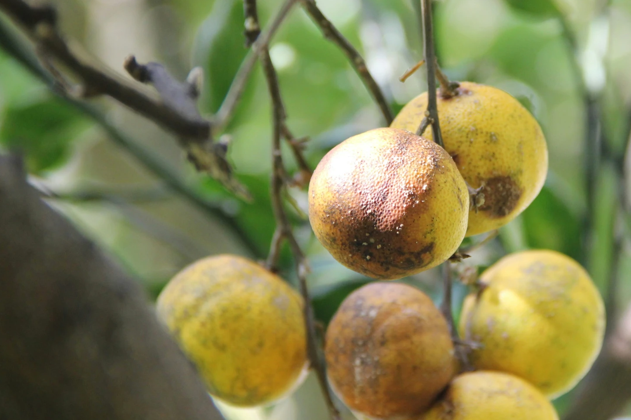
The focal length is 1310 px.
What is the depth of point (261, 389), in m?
0.544
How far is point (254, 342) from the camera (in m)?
0.536
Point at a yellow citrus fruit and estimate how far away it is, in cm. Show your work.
Pixel: (389, 205)
Edge pixels: (309, 188), (467, 219)
Size in the image = sqrt((467 - 309)^2 + (219 - 188)^2) = 161 px
Real size ≈ 5.4 cm
Distance from the camera = focal length * real size / size in the image = 1310 * 5.4 / 161 = 43.9 cm
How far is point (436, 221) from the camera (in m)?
0.441
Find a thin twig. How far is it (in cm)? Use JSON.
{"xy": [283, 215], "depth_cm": 52.9}
